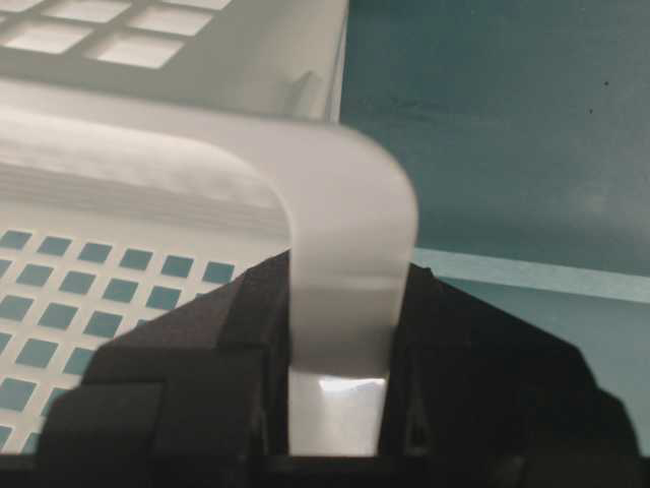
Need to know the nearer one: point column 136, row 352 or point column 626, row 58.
Point column 136, row 352.

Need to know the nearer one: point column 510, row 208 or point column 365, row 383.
Point column 365, row 383.

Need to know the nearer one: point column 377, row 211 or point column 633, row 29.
Point column 377, row 211.

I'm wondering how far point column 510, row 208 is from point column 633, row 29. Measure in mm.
72 mm.

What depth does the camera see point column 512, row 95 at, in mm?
223 mm.

